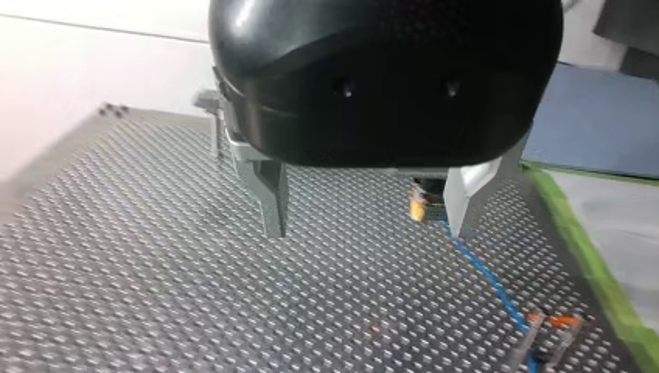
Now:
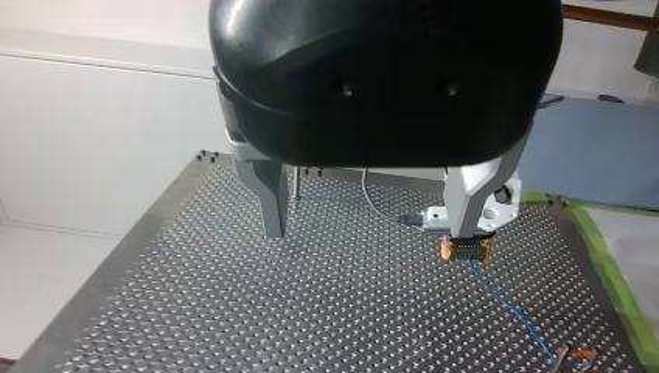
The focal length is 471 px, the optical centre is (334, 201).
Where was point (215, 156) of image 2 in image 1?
[122, 110]
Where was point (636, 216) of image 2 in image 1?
[601, 179]
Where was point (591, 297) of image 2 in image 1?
[557, 264]
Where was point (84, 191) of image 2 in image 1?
out of view
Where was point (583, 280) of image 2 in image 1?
[548, 246]
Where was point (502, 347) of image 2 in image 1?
[456, 323]
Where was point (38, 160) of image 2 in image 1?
out of view
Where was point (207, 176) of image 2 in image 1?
[109, 133]
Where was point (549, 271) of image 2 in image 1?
[509, 235]
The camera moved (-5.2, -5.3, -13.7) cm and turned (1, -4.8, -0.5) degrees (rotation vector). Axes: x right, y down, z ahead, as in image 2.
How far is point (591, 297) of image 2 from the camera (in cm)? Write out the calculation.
Same point in image 1: (557, 264)
Lens distortion: small
Corrected for the turn = (557, 264) rotated by (-1, 4.8, 0.5) degrees = (607, 278)
Disparity in y = 278 - 297 = -19 px
Pixels from centre = 278 - 201 = 77 px
Depth = (focal length · move down - pixels from centre · move ahead) / disparity = (471 · (-5.3) - 77 · (-13.7)) / (-19) = (-2496.3 - (-1054.9)) / (-19) = -1441.4 / (-19) = 75.9 cm
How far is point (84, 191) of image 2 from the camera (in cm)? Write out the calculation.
Same point in image 1: out of view, so can't triangulate
Depth ≈ 178.6 cm
